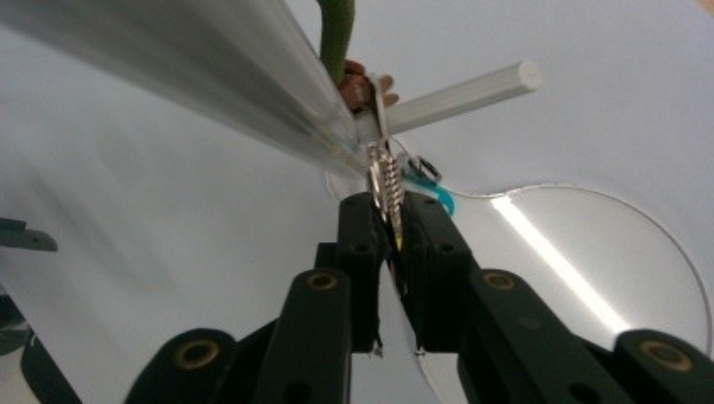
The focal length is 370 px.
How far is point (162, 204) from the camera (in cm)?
27.3
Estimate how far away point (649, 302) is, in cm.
21.7
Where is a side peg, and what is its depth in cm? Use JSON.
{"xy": [472, 90], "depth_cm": 8.7}
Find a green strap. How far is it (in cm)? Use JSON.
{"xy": [337, 34], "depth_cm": 8.5}
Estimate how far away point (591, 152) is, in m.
0.23
